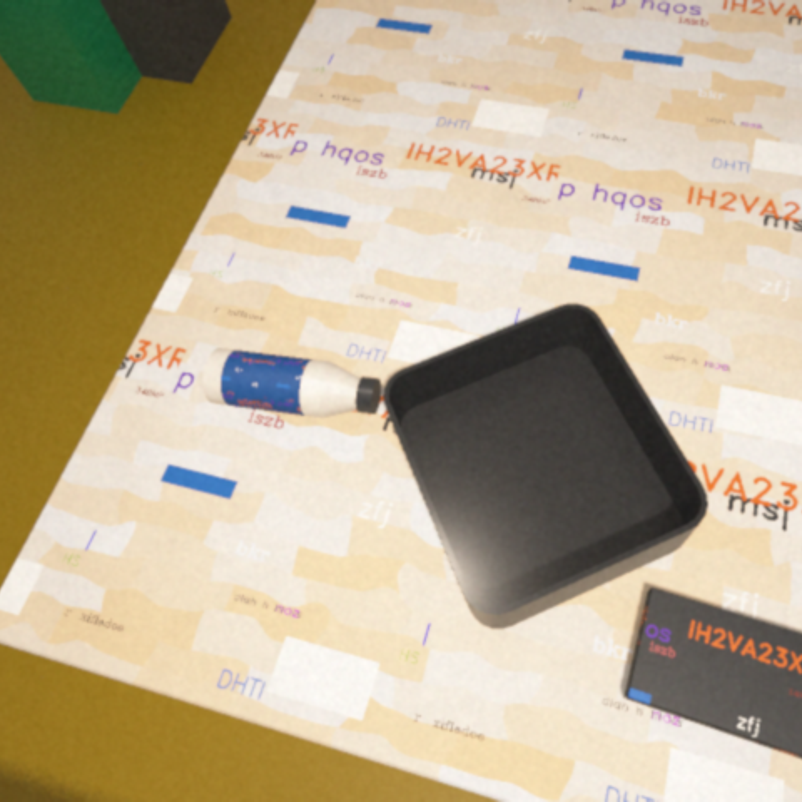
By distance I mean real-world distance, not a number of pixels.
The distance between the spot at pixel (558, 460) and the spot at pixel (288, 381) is 223 mm.
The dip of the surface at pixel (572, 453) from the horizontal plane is 0 deg.
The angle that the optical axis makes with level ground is 63 deg.
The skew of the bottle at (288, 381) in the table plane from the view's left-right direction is 12 deg.
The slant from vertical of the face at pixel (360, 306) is 90 deg.
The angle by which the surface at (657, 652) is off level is 0 deg.
